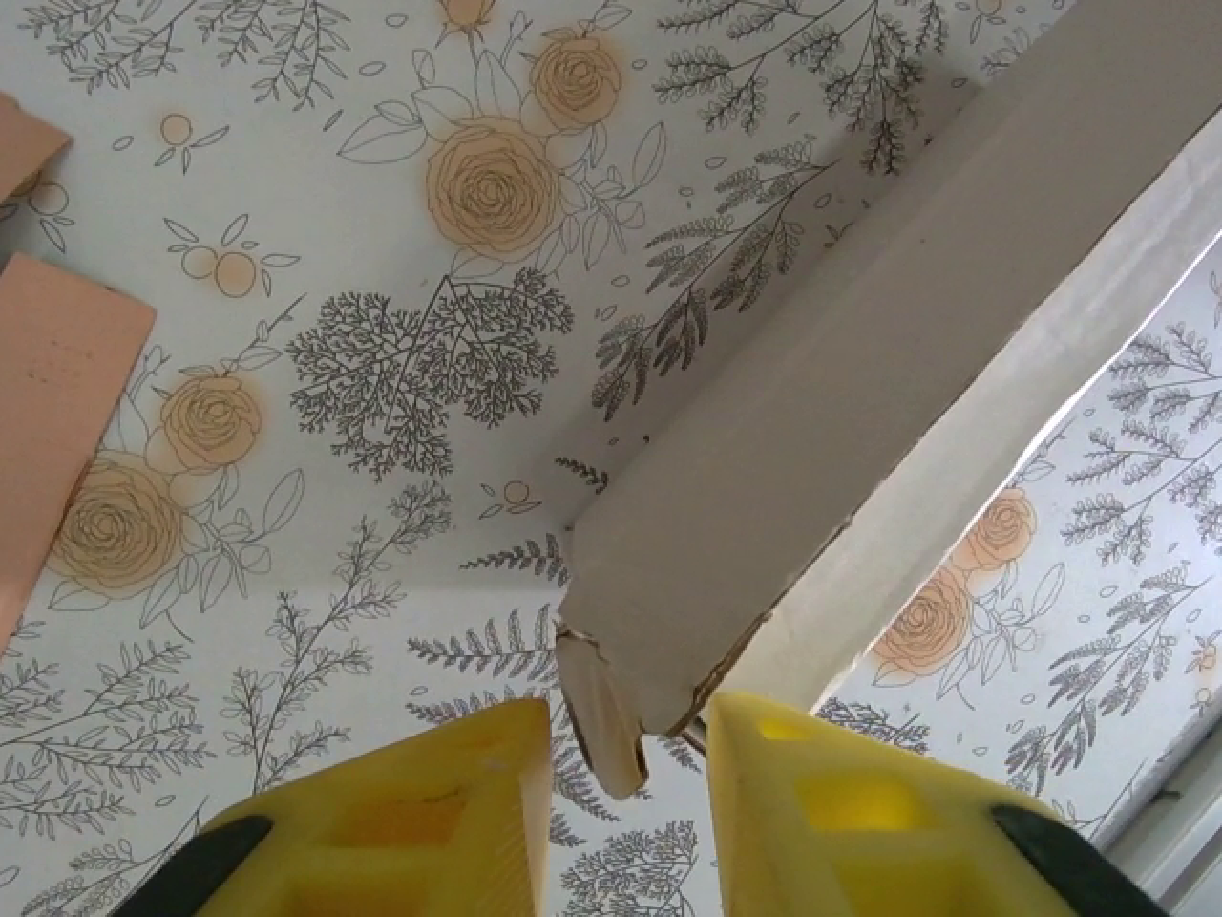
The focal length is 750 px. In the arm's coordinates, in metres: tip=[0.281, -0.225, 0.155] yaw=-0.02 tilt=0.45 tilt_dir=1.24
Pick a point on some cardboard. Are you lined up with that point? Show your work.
Cardboard: pixel (73, 335)
Spot straight below the gripper: (561, 561)
Error right in the image ≈ -0.133 m
Error up in the image ≈ 0.067 m
Image right, in the arm's axes = (cos(yaw), sin(yaw)) = (cos(-0.02), sin(-0.02)) = (1.000, -0.020)
Image up, in the arm's axes = (-sin(yaw), cos(yaw)) = (0.020, 1.000)
Move = error right * image right + error up * image up = -0.133 * (1.000, -0.020) + 0.067 * (0.020, 1.000) = (-0.132, 0.070) m
Goal = tip + move = (0.281, -0.225) + (-0.132, 0.070) = (0.149, -0.155) m
Length of the move = sqrt((-0.132)^2 + 0.070^2) = 0.149 m
Lined up (within 0.02 m)? 0.149 >= 0.02, so no
